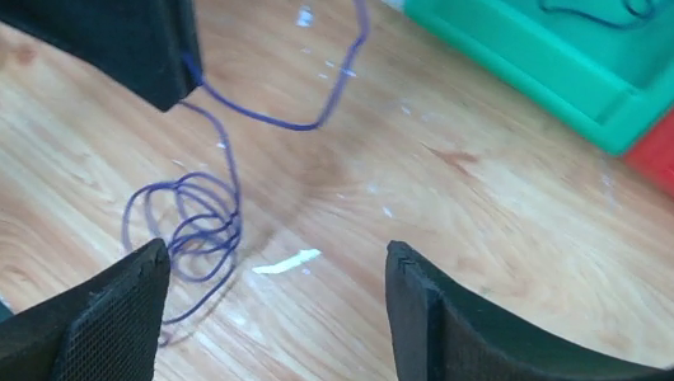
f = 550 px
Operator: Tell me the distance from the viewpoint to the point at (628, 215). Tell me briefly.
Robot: 10.5 inches from the camera.
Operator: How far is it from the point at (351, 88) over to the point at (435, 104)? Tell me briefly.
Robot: Roughly 1.8 inches in a straight line.
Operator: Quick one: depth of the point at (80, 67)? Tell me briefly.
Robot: 12.3 inches or so.
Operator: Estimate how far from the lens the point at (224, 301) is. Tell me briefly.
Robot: Estimated at 10.8 inches.
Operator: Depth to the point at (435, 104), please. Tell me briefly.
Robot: Close to 11.3 inches.
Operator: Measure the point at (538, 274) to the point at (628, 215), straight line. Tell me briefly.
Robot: Straight line: 2.0 inches.
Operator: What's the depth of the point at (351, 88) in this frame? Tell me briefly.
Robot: Looks like 11.6 inches.
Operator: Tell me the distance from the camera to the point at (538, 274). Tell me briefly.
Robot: I'd estimate 10.4 inches.
